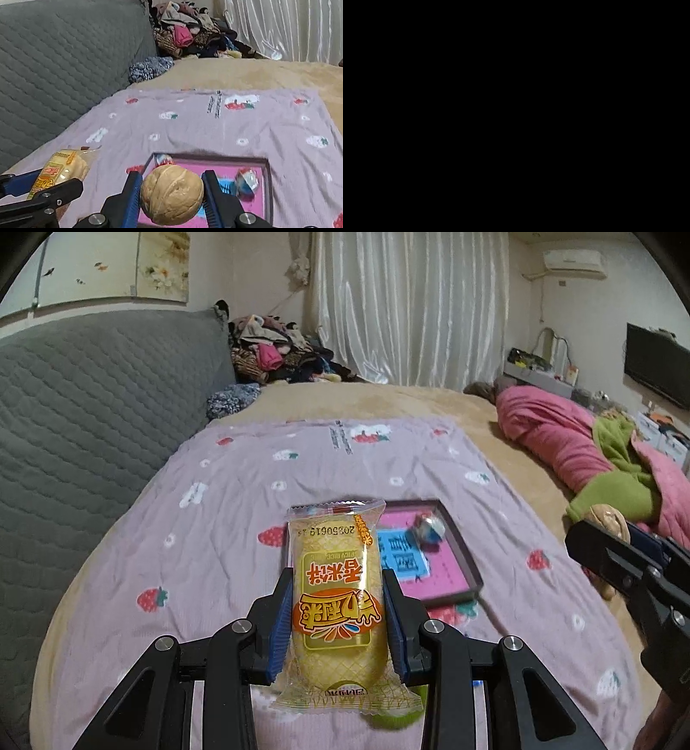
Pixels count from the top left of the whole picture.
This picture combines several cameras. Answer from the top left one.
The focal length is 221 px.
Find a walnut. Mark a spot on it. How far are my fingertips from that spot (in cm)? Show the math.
Where the fingertips would meet: at (174, 180), depth ~ 12.9 cm
Walnut: at (172, 196), depth ~ 9.5 cm
Ahead = object depth - fingertip depth = 9.5 - 12.9 = -3.4 cm
Right of the fingertips ~ -0.2 cm
Down from the fingertips ~ -0.2 cm
Total distance = sqrt(ahead**2 + right**2 + down**2) = sqrt((-3.4)**2 + (-0.2)**2 + (-0.2)**2) = 3.4 cm
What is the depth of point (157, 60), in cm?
155.8
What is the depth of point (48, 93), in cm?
81.7
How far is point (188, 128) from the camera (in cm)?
71.6
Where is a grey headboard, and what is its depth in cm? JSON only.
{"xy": [13, 70], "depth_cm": 65.2}
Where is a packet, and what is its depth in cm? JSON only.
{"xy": [60, 168], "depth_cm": 18.3}
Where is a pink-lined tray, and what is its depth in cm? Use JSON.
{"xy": [261, 184], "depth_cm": 46.4}
